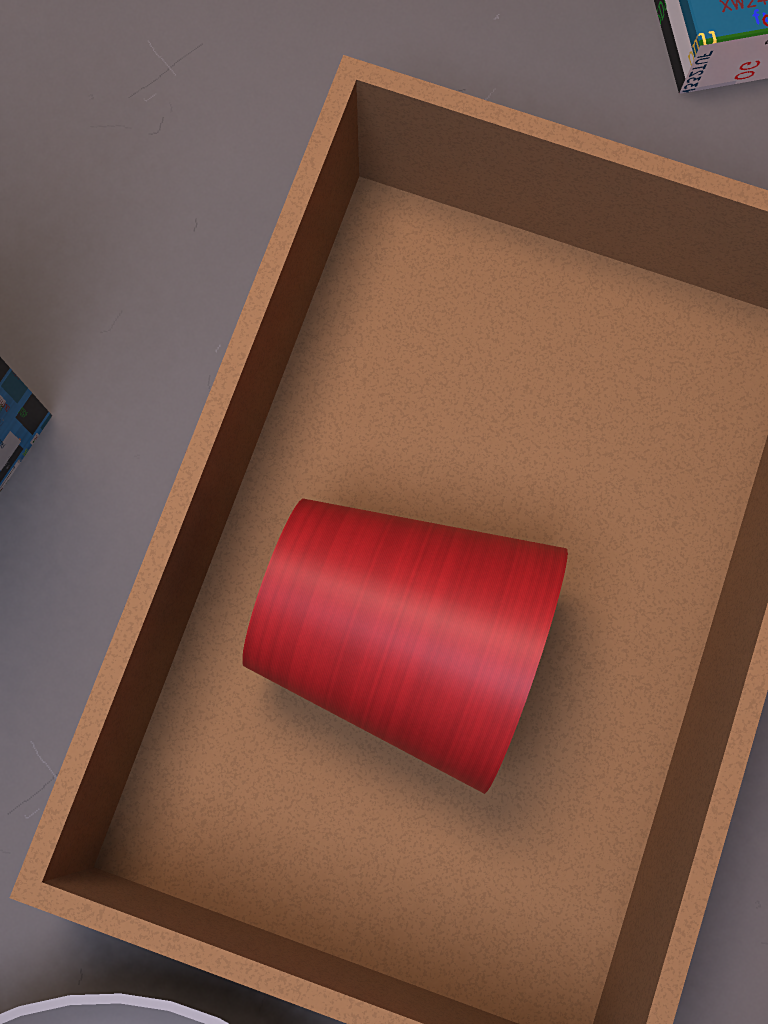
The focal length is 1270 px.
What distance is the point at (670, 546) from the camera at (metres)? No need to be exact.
0.48m
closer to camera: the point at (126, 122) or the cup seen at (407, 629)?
the cup seen at (407, 629)
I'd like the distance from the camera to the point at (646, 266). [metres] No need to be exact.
0.50m
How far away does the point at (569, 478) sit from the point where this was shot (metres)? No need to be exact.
0.49m
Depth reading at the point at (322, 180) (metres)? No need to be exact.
0.44m
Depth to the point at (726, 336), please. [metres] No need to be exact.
0.50m
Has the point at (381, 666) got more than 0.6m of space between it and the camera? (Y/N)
N
